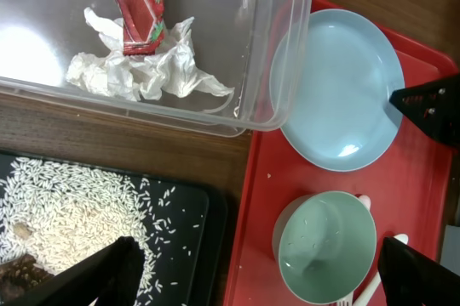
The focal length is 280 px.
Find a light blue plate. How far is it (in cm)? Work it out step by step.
Position in the image: (341, 127)
Edges: (330, 169), (368, 21)
Size in the image = √((368 - 330)² + (169 - 21)²) = 153 px
Actual size ≈ 18.1 cm
Distance = focal length × actual size / size in the image = 280 × 18.1 / 153 = 33.1 cm
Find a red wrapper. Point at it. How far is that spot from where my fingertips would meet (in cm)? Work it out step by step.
Where the fingertips would meet: pixel (258, 251), depth ≈ 9.5 cm
Red wrapper: pixel (140, 47), depth ≈ 20.6 cm
Ahead = object depth - fingertip depth = 20.6 - 9.5 = 11.1 cm
Right of the fingertips ≈ -9.0 cm
Down from the fingertips ≈ -11.4 cm
Total distance = √(ahead² + right² + down²) = √(11.1² + (-9.0)² + (-11.4)²) = 18.3 cm
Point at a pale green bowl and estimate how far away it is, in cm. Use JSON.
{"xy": [324, 238], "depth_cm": 33.2}
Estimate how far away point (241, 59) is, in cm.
29.2
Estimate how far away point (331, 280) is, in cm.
31.1
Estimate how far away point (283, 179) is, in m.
0.314
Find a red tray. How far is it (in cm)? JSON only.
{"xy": [403, 181], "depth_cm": 37.9}
